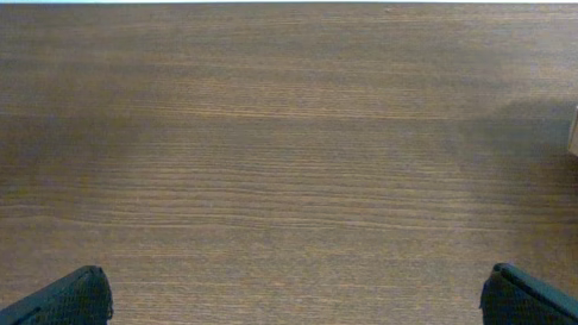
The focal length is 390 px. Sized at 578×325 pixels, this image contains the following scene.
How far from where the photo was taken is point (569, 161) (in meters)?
0.330

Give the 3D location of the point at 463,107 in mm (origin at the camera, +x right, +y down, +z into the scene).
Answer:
(166, -52, 359)

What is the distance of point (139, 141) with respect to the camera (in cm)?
36.6

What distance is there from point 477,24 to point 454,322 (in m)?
0.301

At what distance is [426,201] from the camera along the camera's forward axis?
0.324 m

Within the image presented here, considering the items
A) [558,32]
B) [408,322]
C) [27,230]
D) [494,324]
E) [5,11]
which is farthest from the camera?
[5,11]

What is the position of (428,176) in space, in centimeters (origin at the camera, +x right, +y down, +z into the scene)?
(12.2, 1.2, 33.3)

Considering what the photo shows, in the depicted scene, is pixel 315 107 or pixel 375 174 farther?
pixel 315 107

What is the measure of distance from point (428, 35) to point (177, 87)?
26.6cm

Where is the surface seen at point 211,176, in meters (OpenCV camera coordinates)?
(-0.068, 0.012, 0.346)

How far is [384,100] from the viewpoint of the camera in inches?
14.48

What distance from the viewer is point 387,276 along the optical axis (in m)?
0.301

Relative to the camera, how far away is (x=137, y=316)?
0.990 feet

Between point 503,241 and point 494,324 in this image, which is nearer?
point 494,324

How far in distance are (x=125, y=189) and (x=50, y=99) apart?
0.451 ft

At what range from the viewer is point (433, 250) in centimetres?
30.7

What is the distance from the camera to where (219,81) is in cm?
38.9

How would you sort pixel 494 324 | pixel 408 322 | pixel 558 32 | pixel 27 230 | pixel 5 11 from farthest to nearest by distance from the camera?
pixel 5 11 → pixel 558 32 → pixel 27 230 → pixel 408 322 → pixel 494 324

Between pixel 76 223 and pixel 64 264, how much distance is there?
3.5 centimetres

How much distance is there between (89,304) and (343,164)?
0.892ft

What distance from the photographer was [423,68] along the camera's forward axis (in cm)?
38.0

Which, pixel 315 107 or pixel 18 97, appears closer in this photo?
pixel 315 107

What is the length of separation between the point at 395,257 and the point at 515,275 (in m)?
0.232
